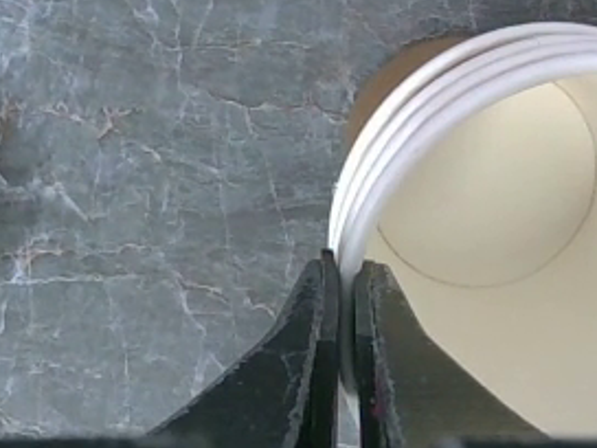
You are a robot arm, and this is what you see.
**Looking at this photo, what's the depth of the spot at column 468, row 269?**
about 23.2 centimetres

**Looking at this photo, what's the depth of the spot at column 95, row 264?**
about 28.6 centimetres

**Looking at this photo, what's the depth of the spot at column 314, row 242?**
about 28.3 centimetres

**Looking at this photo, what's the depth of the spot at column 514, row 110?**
about 22.1 centimetres

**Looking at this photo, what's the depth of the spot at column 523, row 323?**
about 21.4 centimetres

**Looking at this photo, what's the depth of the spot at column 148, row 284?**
about 28.8 centimetres

